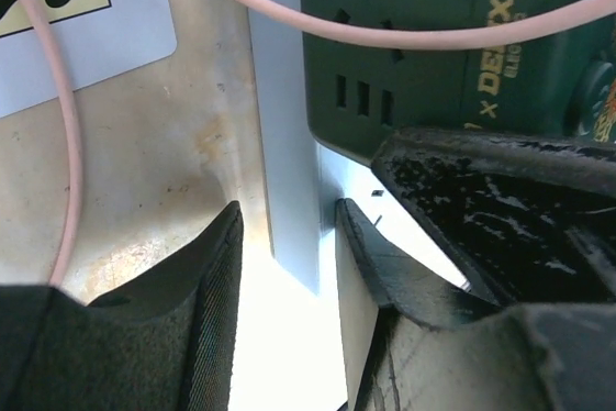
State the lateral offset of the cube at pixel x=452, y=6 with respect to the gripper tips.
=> To line the gripper up with the cube at pixel x=452, y=6, it needs to move 1.1 inches to the right.
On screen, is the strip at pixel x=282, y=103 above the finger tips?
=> Yes.
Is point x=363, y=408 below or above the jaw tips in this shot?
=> In the shot, point x=363, y=408 is below the jaw tips.
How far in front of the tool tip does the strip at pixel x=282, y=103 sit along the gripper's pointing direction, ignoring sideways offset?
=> Depth-wise, along the approach, the strip at pixel x=282, y=103 lies in front of the fingers by 0.6 inches.
